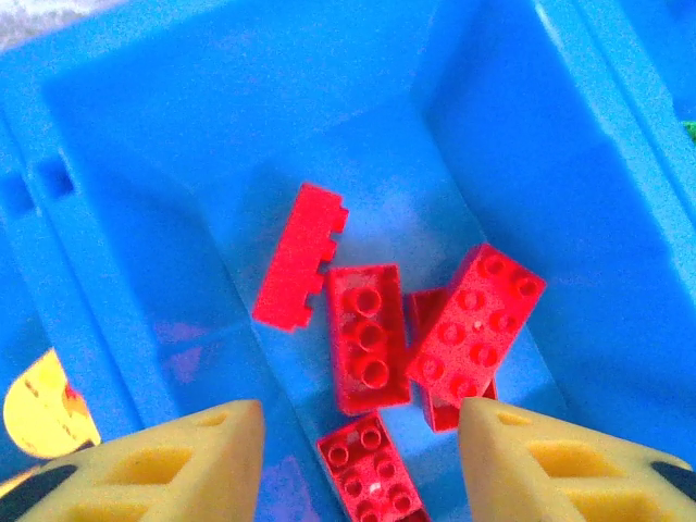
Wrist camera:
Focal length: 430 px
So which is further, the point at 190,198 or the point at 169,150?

The point at 190,198

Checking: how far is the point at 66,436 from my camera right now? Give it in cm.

17.5 cm

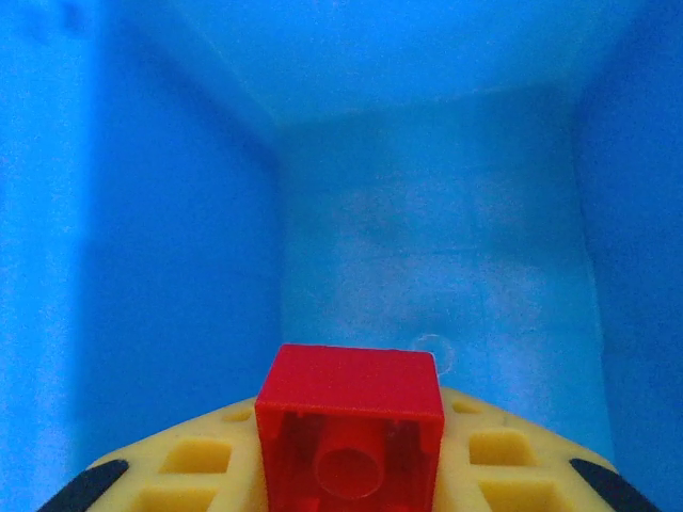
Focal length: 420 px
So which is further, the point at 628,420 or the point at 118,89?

The point at 628,420

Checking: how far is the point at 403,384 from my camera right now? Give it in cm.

7.0 cm

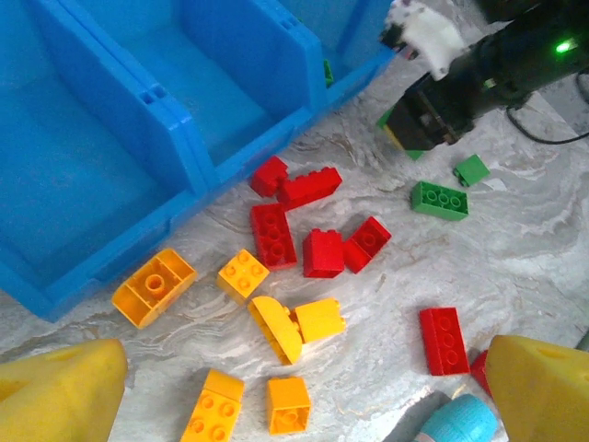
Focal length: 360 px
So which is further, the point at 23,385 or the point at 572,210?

The point at 572,210

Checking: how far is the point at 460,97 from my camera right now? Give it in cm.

31.8 cm

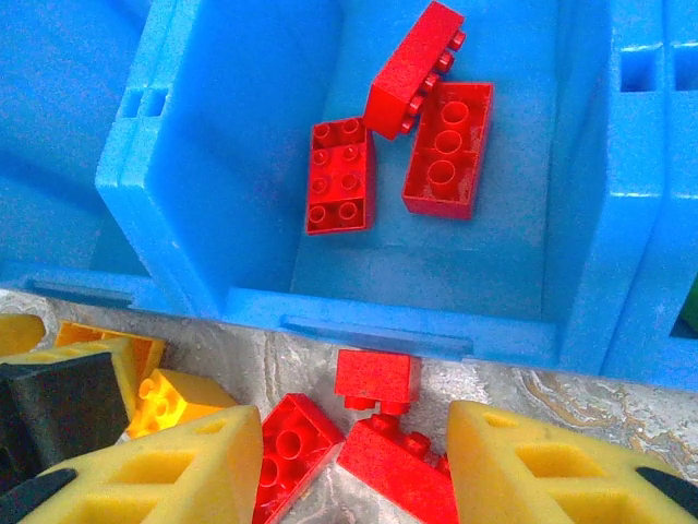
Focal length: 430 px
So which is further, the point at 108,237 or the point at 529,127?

The point at 108,237

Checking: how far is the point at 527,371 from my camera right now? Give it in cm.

18.8 cm

